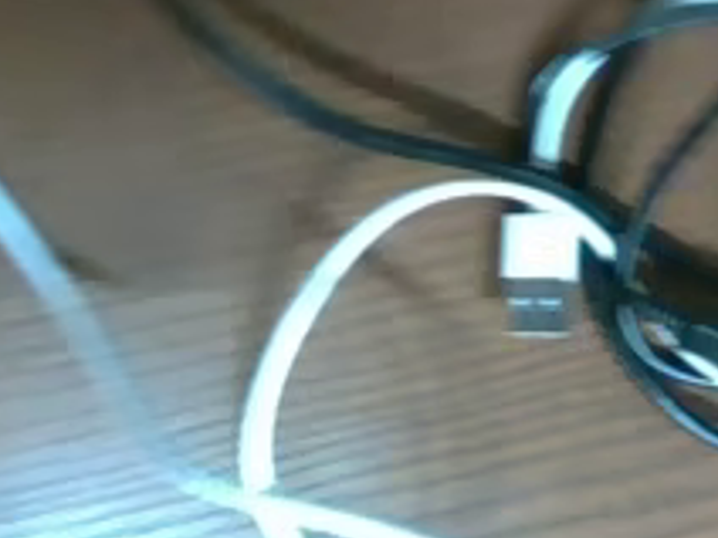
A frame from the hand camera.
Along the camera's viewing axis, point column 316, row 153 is 23 centimeters out.
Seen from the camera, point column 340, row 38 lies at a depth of 23 centimeters.
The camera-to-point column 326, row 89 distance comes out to 23 centimeters.
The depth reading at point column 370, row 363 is 23 centimeters.
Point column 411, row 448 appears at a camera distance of 24 centimeters.
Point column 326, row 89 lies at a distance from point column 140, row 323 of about 6 centimeters.
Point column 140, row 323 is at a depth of 22 centimeters.
